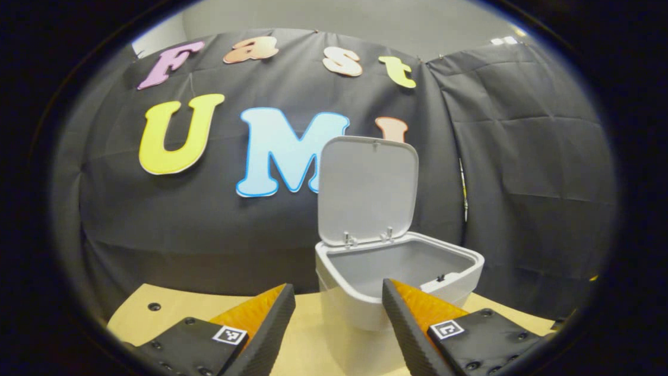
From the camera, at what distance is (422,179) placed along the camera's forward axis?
2.675 ft

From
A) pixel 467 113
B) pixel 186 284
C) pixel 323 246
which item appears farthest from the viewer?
pixel 467 113

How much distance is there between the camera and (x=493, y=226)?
72.0cm

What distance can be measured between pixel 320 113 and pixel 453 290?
27.68 inches

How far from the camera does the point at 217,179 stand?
516 millimetres

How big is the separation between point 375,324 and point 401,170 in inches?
12.67

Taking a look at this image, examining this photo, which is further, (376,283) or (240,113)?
(240,113)

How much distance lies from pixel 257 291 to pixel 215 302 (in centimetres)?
17.1

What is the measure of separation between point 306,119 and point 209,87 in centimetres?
42.3

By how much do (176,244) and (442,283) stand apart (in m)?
0.726

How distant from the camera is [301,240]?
0.595m

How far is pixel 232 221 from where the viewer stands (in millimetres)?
526

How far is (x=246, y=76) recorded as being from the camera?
1.817 ft

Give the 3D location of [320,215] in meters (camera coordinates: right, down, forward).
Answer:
(-0.023, 0.055, 0.325)

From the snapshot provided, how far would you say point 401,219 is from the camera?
380 millimetres

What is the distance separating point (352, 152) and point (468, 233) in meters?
0.919

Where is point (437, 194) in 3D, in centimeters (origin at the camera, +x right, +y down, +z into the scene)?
(51.0, 2.7, 83.9)

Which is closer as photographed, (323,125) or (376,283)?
(376,283)

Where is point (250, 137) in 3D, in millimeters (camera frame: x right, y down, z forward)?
(-265, -190, 552)

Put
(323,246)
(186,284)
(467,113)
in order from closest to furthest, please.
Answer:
(323,246) < (186,284) < (467,113)

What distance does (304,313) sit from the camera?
0.454 m

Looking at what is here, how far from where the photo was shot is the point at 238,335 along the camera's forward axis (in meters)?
0.054

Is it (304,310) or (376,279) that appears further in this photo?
(304,310)
